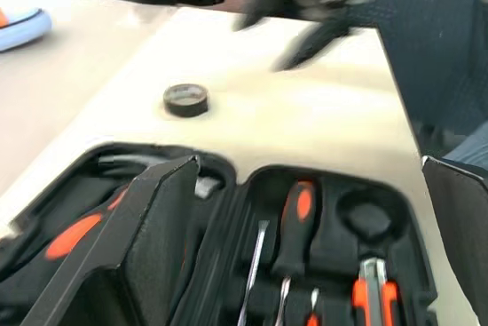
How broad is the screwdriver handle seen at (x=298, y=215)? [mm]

23 mm or so.

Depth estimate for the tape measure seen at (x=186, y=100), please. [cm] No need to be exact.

About 39 cm.

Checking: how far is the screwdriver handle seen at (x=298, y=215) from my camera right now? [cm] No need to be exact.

Roughly 27 cm.

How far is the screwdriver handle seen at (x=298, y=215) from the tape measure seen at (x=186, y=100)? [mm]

200 mm or so.

